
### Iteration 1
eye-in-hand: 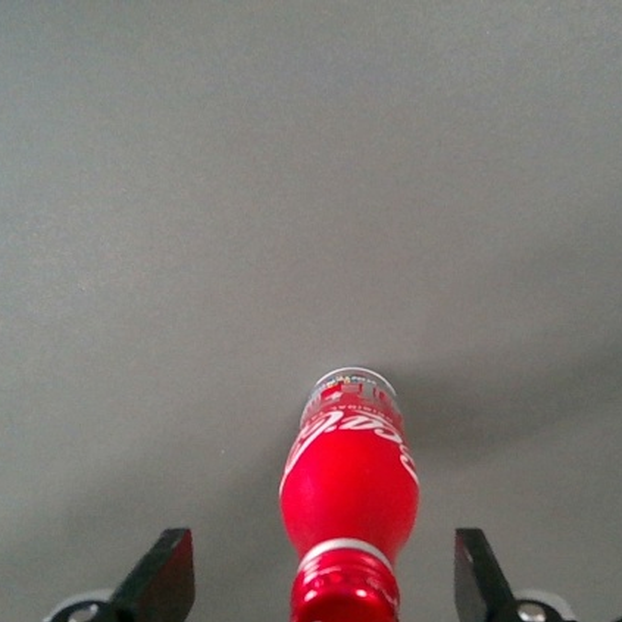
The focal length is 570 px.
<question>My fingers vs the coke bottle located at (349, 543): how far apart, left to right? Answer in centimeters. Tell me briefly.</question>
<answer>0.9 centimeters to the right, roughly.</answer>

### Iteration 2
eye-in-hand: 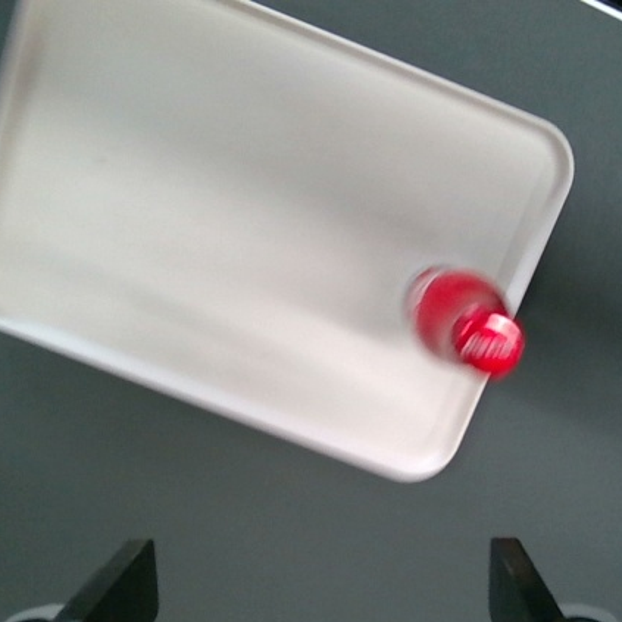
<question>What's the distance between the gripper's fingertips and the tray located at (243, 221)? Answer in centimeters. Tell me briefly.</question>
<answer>The fingertips are 28.2 centimeters from the tray located at (243, 221).</answer>
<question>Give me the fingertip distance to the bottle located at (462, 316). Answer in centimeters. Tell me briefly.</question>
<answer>16.9 centimeters, roughly.</answer>
